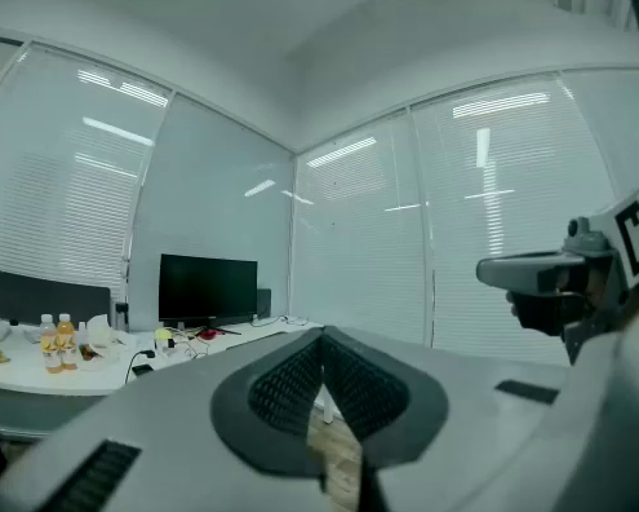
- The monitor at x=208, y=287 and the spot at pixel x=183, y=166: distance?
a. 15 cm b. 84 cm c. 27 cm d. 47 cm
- b. 84 cm
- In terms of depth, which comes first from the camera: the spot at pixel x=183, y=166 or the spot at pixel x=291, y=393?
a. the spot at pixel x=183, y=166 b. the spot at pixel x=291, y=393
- b. the spot at pixel x=291, y=393
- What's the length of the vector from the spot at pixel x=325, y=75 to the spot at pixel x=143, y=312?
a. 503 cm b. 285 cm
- b. 285 cm
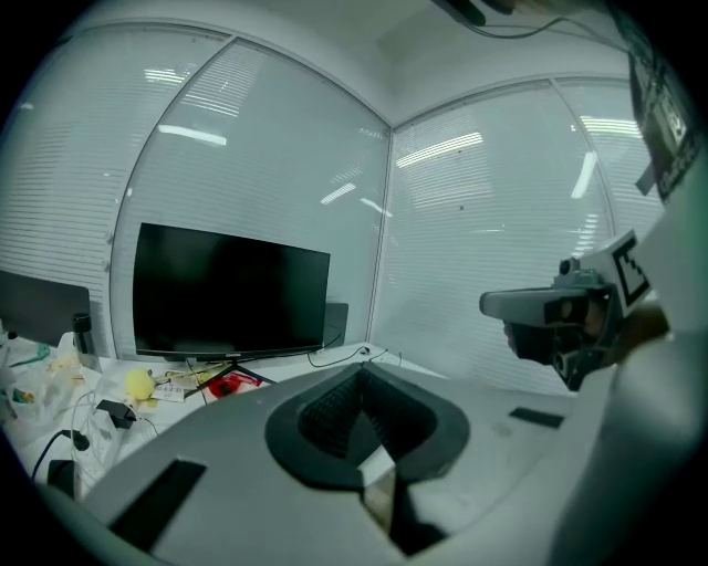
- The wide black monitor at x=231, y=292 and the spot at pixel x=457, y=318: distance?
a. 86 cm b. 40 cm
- a. 86 cm
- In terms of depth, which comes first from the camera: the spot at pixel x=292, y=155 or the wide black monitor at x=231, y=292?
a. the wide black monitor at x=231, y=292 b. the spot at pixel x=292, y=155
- a. the wide black monitor at x=231, y=292
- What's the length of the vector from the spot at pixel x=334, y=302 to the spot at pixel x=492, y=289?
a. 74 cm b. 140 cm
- a. 74 cm
